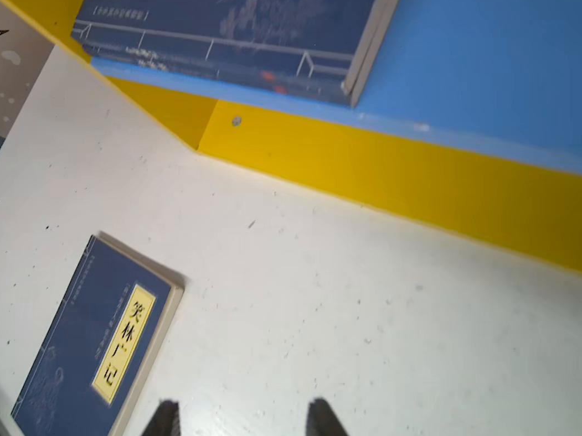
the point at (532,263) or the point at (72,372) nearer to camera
The point at (532,263).
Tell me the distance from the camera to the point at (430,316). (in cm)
26 cm.
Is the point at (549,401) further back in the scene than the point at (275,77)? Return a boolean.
True
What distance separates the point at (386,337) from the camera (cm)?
27 cm.
